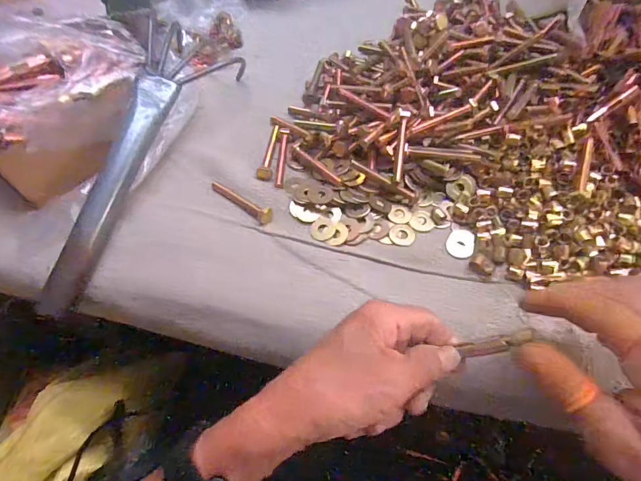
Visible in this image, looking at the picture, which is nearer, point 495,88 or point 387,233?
point 387,233

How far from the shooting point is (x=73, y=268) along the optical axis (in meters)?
0.31

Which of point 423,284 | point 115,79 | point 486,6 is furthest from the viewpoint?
point 486,6

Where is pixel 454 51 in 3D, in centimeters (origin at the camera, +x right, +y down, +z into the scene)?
(12.7, -17.9, 37.5)

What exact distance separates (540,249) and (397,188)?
11.9 cm

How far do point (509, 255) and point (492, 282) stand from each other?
0.03m

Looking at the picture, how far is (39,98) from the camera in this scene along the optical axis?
29.4 centimetres

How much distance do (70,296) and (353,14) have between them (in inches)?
17.96

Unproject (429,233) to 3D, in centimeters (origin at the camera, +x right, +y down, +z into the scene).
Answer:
(9.0, -0.6, 32.0)

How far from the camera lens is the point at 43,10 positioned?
1.163 ft

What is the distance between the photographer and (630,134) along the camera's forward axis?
0.32 m

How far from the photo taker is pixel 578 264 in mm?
281

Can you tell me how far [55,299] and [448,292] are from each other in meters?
0.30

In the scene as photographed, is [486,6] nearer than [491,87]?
No

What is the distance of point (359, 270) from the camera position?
0.995ft

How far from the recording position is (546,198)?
303 millimetres

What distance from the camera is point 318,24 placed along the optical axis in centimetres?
50.3

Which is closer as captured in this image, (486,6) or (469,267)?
(469,267)

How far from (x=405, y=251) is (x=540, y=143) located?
0.14m

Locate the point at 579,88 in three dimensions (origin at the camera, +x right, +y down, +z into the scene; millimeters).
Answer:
(218, -128, 330)

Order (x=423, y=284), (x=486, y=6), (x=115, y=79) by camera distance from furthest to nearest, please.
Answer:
1. (x=486, y=6)
2. (x=115, y=79)
3. (x=423, y=284)

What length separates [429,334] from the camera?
0.790 feet
